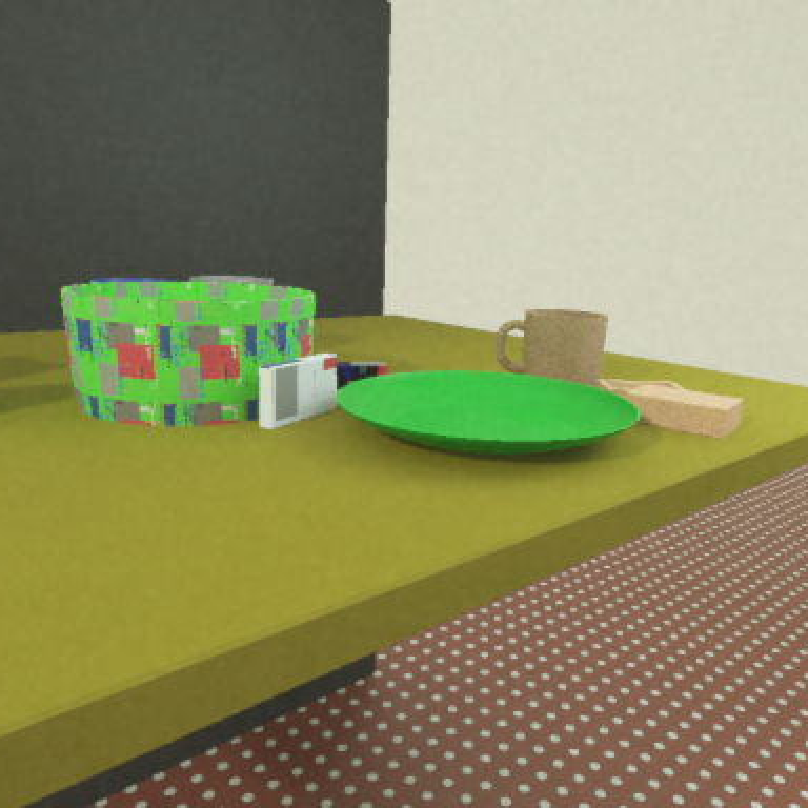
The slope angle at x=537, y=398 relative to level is 23 degrees.
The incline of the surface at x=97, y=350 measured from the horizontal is 87 degrees.
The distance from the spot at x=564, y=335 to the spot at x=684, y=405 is 15.1 cm.
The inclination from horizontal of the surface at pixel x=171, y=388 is 85 degrees.
